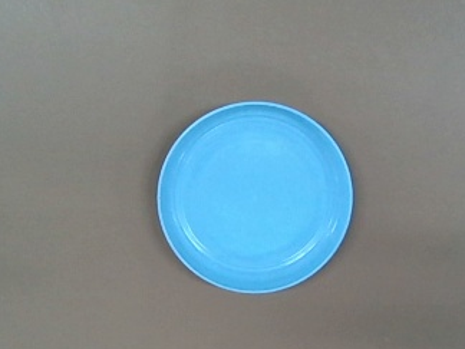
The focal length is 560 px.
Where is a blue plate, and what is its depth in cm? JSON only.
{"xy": [254, 191], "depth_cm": 57.7}
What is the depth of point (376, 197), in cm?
58.7
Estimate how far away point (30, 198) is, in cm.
58.0
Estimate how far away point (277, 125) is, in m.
0.556
